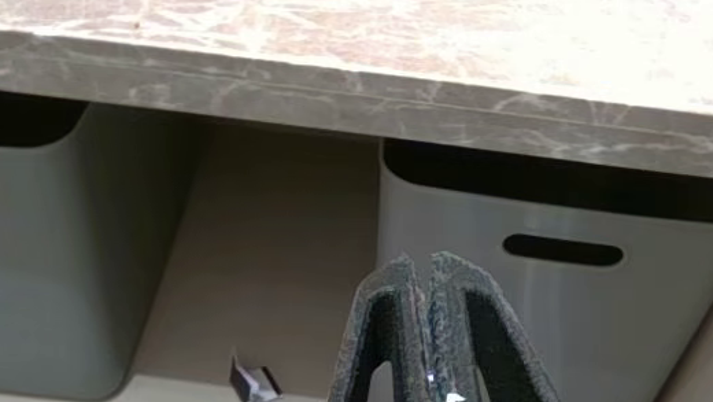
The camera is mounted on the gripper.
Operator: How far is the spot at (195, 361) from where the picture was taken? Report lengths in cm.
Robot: 82.4
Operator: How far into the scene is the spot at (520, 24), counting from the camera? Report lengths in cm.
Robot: 47.9
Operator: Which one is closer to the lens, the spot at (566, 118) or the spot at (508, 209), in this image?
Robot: spot at (566, 118)
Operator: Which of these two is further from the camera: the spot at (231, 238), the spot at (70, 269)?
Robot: spot at (231, 238)
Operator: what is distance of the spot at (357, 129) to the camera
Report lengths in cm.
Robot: 45.8
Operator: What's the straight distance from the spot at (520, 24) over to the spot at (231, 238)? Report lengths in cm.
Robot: 54.1
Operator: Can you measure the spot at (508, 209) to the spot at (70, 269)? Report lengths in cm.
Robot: 32.0
